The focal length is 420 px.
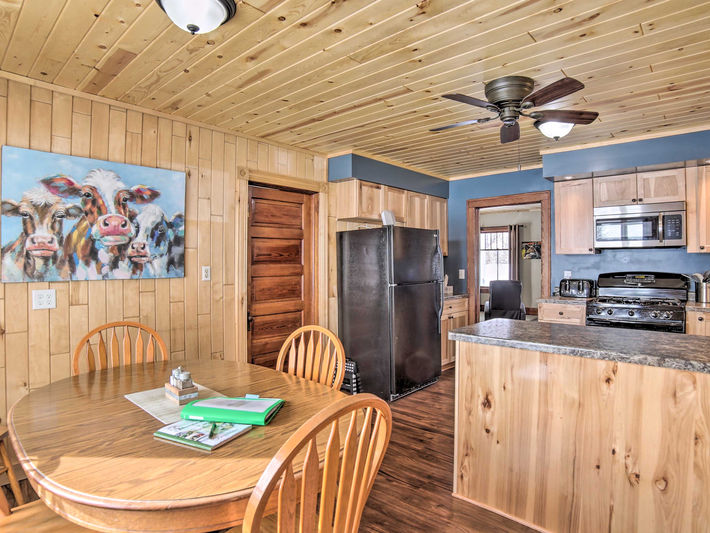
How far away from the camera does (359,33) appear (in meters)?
2.05

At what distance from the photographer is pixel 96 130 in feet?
9.23

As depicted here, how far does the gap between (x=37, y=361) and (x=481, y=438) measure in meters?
2.64

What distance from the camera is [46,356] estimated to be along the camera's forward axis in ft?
8.53

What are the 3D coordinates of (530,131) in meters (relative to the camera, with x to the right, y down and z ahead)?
(1.51, -1.15, 3.55)

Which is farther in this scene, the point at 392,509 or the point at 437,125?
the point at 437,125

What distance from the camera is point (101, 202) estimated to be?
2795mm

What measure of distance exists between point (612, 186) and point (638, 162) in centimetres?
33

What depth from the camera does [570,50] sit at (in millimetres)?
2169

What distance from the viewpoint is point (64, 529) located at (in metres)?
1.31

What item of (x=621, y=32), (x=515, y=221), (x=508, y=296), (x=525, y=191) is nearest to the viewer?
(x=621, y=32)

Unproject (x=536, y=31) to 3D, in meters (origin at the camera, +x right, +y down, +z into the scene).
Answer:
(0.87, -1.13, 1.99)

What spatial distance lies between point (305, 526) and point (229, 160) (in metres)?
3.16

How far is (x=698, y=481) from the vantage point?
1.54 metres

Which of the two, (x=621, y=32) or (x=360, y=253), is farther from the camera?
(x=360, y=253)

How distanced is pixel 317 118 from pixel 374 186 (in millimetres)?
1318

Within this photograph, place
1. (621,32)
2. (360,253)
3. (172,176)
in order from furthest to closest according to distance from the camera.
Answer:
(360,253)
(172,176)
(621,32)

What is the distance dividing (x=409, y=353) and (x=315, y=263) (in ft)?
4.19

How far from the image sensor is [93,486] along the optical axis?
1057 mm

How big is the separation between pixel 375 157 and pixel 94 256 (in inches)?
109

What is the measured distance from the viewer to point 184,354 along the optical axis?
3239 millimetres

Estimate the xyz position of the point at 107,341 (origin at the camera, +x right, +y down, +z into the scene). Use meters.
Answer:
(-1.66, 0.51, 2.84)

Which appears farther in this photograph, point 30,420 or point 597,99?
point 597,99
